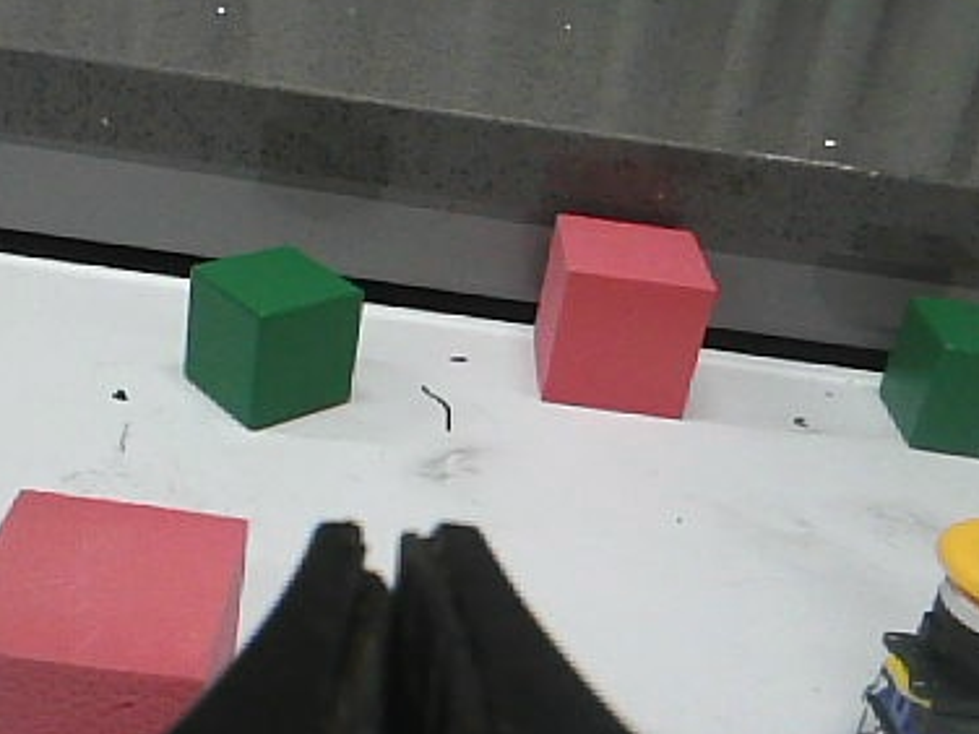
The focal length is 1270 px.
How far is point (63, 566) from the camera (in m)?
0.30
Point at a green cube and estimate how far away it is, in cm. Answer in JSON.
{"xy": [272, 316], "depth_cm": 45.6}
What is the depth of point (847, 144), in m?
0.58
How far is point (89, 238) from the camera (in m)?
0.58
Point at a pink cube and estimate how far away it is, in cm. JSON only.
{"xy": [631, 290], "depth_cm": 50.0}
